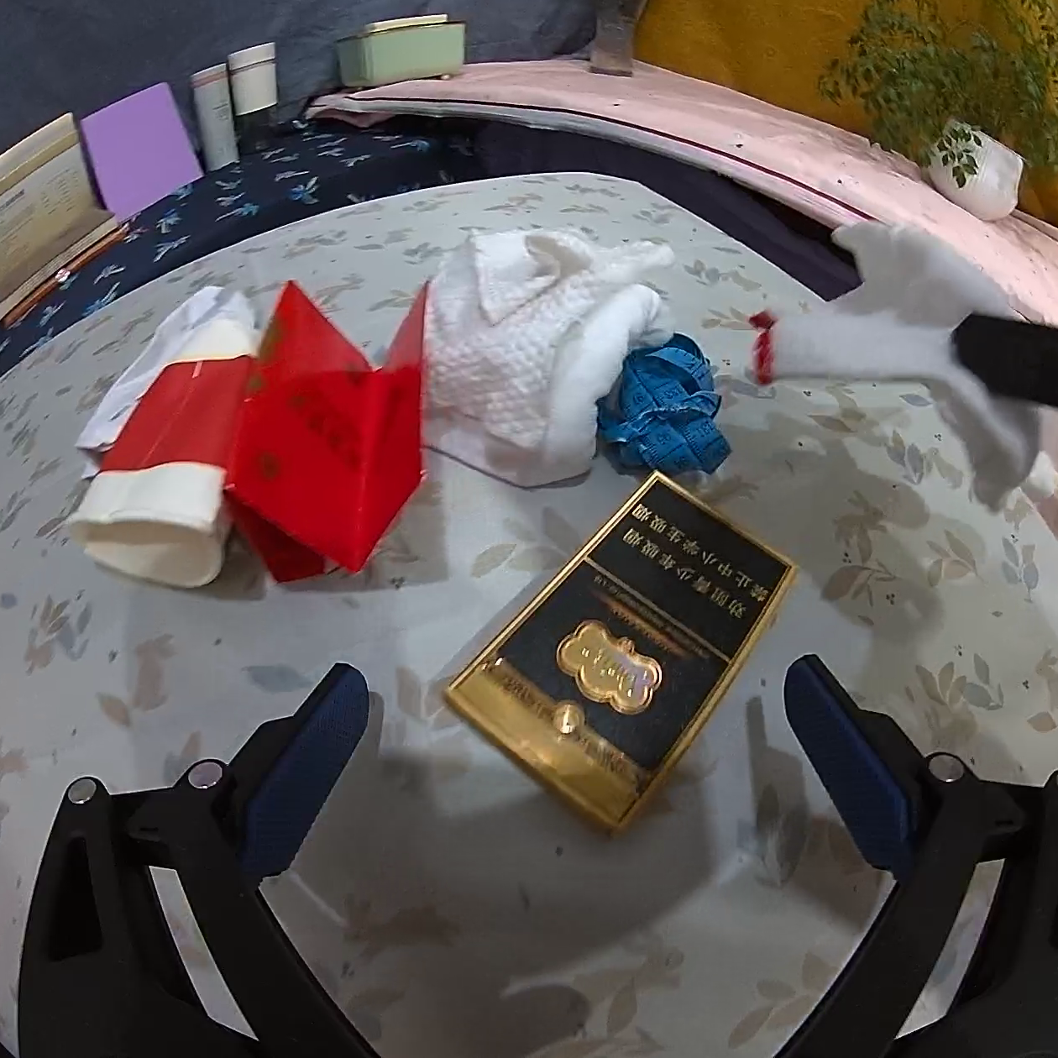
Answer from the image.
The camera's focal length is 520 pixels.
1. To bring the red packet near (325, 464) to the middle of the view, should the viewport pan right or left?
Left.
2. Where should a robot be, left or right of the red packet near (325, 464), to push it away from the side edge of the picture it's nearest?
Left.
